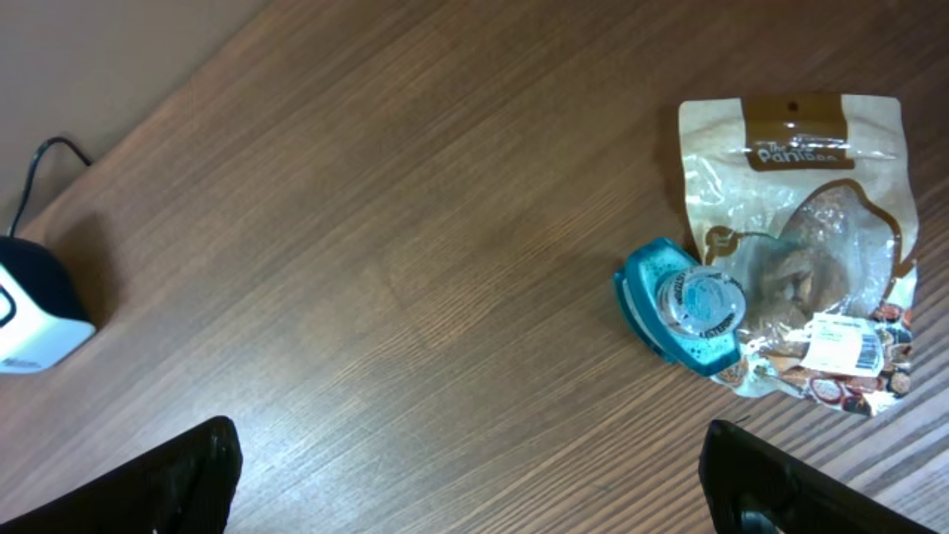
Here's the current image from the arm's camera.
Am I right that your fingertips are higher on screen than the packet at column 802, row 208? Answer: No.
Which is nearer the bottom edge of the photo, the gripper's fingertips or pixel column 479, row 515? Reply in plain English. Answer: Pixel column 479, row 515 is nearer the bottom of the photo than the gripper's fingertips.
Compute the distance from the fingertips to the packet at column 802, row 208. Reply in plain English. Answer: The packet at column 802, row 208 is 336 mm away.
